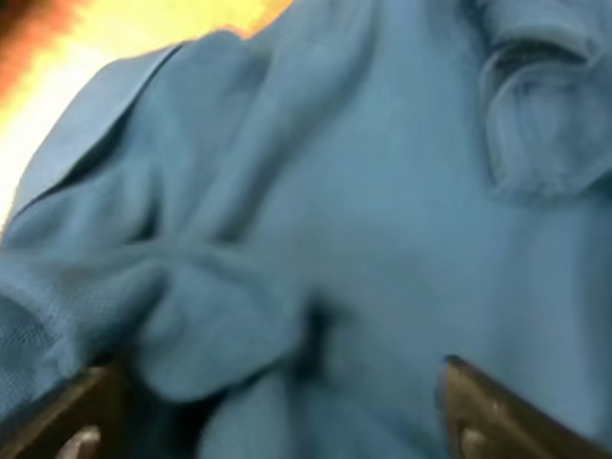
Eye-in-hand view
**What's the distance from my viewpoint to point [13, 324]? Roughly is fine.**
~12 centimeters

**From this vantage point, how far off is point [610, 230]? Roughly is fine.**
~19 centimeters

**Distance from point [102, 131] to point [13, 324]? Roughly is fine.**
~9 centimeters

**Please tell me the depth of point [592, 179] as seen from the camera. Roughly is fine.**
~19 centimeters

